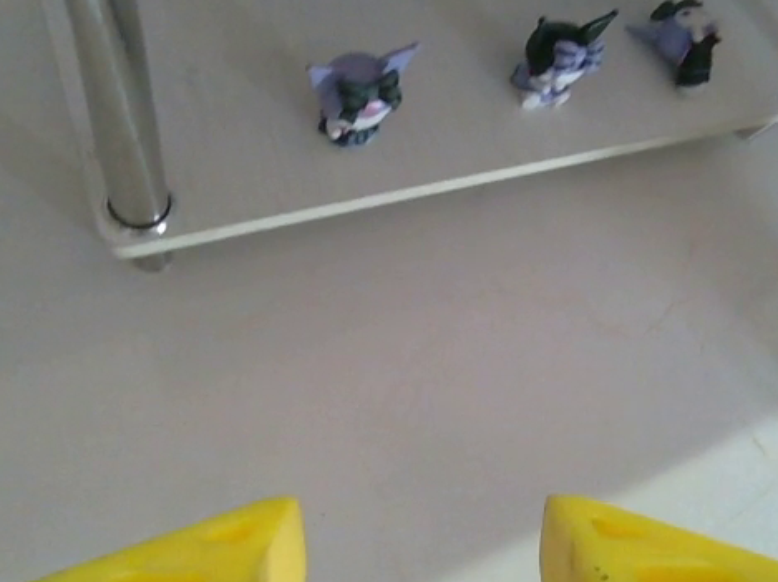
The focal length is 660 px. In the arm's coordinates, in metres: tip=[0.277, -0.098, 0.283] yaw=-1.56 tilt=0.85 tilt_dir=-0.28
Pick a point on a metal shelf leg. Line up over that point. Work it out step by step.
Metal shelf leg: at (103, 57)
Where the gripper would land: (264, 529)
Error right in the picture ≈ -0.070 m
Error up in the picture ≈ 0.124 m
Picture right, in the arm's axes = (cos(yaw), sin(yaw)) = (cos(-1.56), sin(-1.56)) = (0.011, -1.000)
Picture up, in the arm's axes = (-sin(yaw), cos(yaw)) = (1.000, 0.011)
Move = error right × picture right + error up × picture up = -0.070 × (0.011, -1.000) + 0.124 × (1.000, 0.011) = (0.123, 0.071) m
Target = tip + move = (0.277, -0.098) + (0.123, 0.071) = (0.400, -0.027) m
Length of the move = √(0.123² + 0.071²) = 0.142 m
Lined up before the move (within 0.02 m)? 0.142 ≥ 0.02, so no
